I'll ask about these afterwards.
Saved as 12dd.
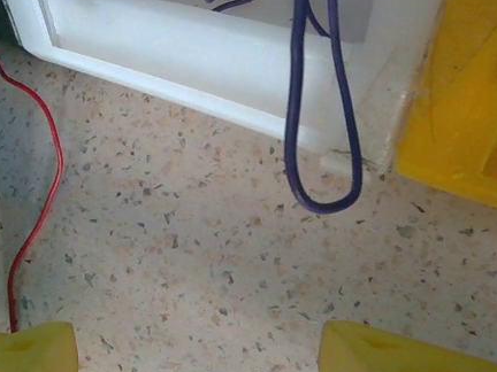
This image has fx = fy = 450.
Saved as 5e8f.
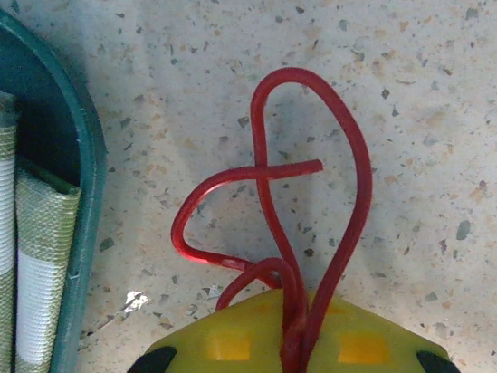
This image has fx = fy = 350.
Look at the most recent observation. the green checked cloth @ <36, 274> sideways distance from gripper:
Left 56 mm
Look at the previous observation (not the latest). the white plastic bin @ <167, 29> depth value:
115 mm
